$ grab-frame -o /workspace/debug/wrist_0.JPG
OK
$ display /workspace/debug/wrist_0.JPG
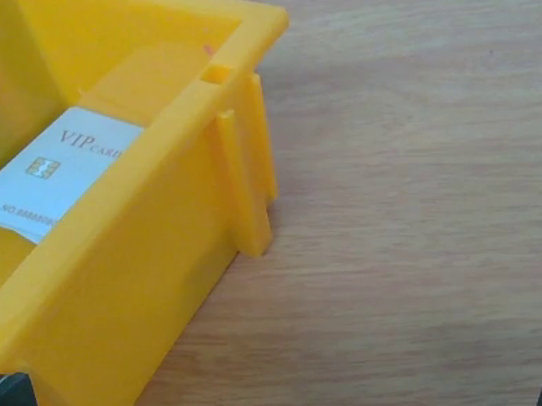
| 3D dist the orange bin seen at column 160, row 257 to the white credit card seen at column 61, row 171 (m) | 0.087 |
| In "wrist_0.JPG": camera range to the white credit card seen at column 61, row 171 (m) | 0.208 |
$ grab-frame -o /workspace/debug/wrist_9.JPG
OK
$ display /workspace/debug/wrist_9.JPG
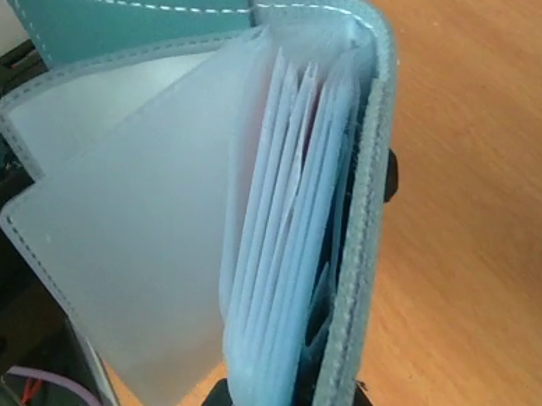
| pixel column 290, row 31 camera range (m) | 0.098 |
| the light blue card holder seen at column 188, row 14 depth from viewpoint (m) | 0.109 |
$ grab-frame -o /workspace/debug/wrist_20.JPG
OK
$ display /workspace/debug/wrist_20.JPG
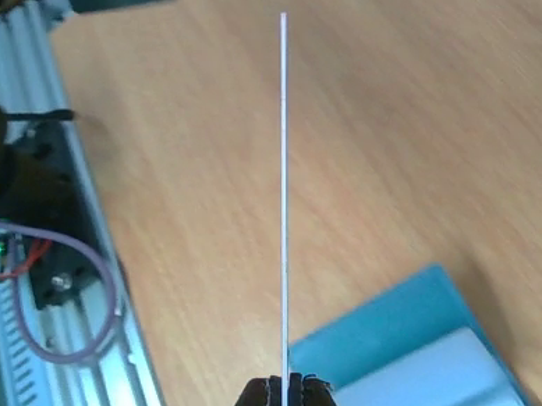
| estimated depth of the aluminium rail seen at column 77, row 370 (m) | 0.424 |
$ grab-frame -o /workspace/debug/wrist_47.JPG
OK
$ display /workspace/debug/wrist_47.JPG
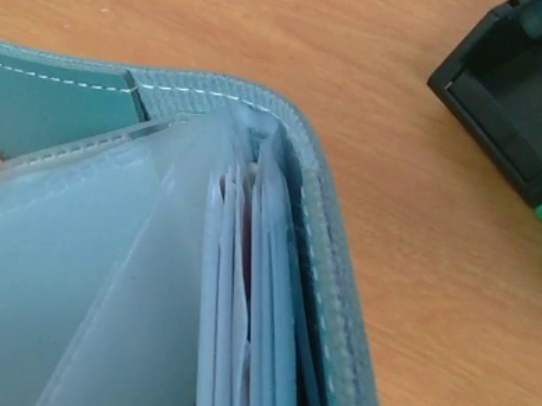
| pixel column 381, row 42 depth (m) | 0.451 |
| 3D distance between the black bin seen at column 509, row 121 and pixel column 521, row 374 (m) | 0.169 |
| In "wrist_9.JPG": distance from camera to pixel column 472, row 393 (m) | 0.374 |
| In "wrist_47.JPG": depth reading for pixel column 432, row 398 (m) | 0.345 |
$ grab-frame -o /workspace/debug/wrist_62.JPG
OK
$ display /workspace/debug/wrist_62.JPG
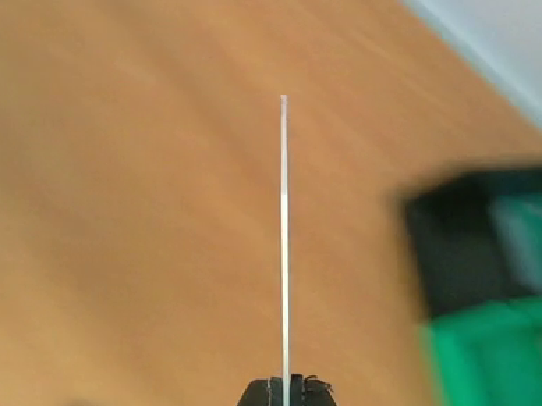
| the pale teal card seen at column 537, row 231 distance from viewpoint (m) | 0.495 |
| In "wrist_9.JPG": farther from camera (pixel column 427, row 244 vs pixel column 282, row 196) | pixel column 427, row 244 |
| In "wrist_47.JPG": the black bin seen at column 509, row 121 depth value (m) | 0.371 |
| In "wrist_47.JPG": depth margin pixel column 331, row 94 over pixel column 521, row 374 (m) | 0.086 |
